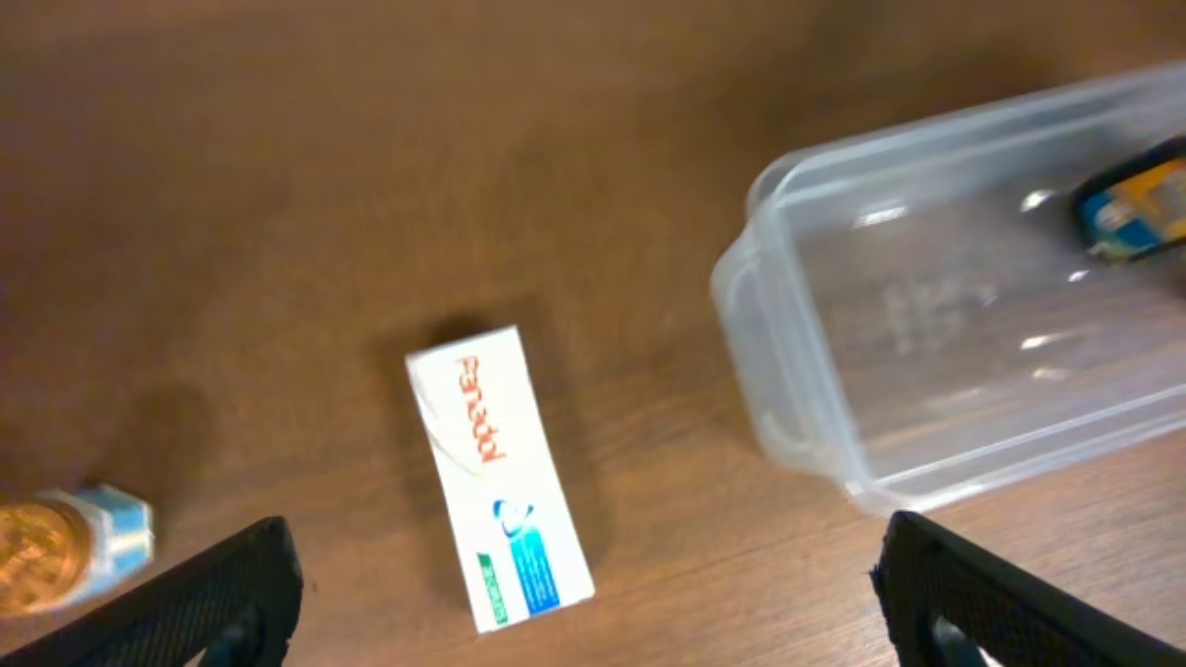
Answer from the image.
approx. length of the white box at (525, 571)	11.9 centimeters
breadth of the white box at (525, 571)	4.7 centimeters
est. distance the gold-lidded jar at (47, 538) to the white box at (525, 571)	17.3 centimeters
